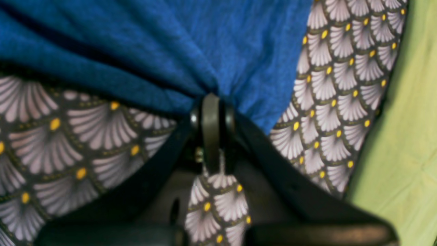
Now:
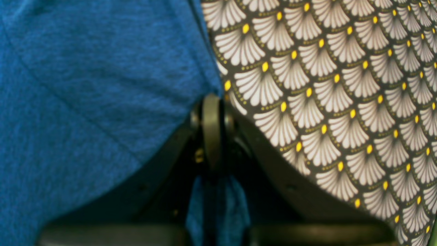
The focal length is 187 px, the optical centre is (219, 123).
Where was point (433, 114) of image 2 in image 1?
out of view
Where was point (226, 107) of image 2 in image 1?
on the gripper
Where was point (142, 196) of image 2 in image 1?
on the gripper
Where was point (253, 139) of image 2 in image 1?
on the gripper
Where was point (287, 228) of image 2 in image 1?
on the gripper
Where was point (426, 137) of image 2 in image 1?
out of view
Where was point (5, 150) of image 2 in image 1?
out of view
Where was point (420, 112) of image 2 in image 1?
out of view
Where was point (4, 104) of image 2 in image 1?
out of view
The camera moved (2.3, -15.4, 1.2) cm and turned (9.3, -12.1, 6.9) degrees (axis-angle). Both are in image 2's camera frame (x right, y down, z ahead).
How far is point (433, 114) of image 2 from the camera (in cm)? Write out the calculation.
In image 1: out of view, so can't triangulate
Depth by eye ≈ 14.9 cm
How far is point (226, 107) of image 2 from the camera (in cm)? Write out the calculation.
In image 1: it moves with the camera, so can't triangulate
Depth by eye ≈ 9.9 cm
